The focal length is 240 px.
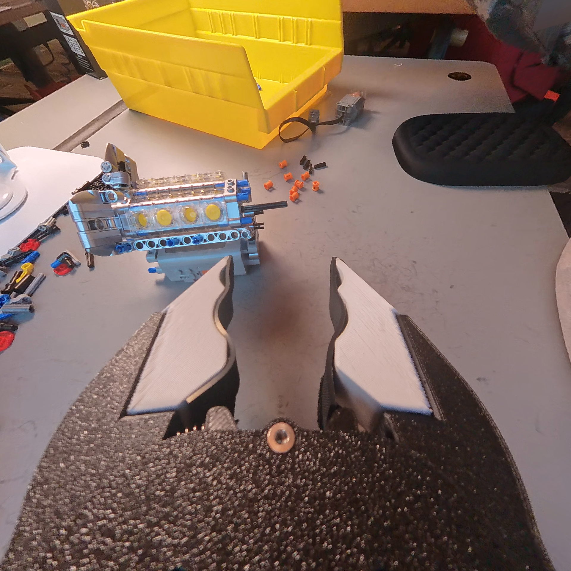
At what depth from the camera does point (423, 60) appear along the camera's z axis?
0.453 m

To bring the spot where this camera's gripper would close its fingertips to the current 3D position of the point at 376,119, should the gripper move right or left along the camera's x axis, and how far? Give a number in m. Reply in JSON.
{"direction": "right", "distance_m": 0.131}

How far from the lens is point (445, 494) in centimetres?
4.4

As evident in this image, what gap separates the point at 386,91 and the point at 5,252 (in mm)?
542

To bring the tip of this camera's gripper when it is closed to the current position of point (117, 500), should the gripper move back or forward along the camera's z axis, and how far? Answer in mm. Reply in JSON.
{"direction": "back", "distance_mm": 110}

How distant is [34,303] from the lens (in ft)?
0.663

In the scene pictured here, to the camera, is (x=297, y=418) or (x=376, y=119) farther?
(x=376, y=119)

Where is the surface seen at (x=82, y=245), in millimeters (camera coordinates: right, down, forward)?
(-116, -23, 137)

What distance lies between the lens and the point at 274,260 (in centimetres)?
21.8

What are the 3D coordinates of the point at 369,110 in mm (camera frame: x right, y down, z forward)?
(126, -262, 359)

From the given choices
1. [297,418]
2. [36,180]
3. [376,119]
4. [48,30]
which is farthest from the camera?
[48,30]

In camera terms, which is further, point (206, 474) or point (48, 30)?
point (48, 30)

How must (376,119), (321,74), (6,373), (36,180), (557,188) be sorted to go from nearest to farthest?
(6,373), (557,188), (36,180), (321,74), (376,119)

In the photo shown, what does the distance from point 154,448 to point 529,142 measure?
1.357 ft

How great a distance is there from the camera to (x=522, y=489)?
12.0cm

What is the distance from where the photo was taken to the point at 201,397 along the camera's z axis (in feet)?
0.210

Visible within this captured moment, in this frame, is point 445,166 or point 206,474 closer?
point 206,474

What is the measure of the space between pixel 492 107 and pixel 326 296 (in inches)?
16.00

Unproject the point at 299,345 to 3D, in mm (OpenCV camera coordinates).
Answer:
(10, 44, 176)

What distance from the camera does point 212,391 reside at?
2.60 inches

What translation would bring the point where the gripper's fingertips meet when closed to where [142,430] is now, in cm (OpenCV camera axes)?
(-3.4, 4.9, -9.6)

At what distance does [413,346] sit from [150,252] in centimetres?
19.6

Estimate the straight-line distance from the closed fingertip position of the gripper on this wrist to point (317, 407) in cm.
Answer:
9.5

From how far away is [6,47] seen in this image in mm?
1240

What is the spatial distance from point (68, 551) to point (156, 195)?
0.177 m

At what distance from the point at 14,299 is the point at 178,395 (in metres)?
0.233

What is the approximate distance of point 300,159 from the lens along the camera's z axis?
30.0 centimetres
